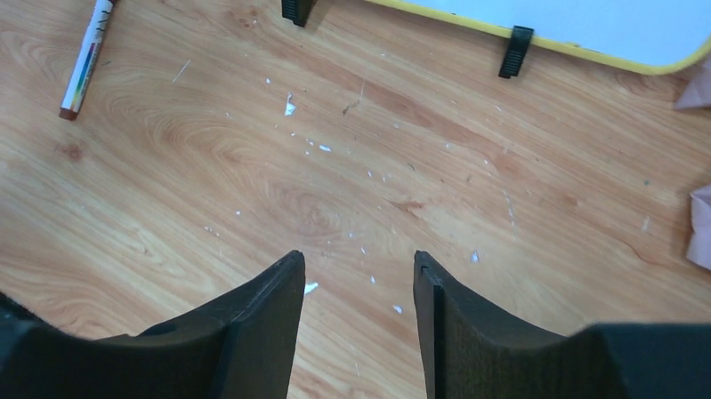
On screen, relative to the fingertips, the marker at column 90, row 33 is higher.
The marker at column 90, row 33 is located 0.303 m from the end effector's fingertips.
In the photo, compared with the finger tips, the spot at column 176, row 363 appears lower.
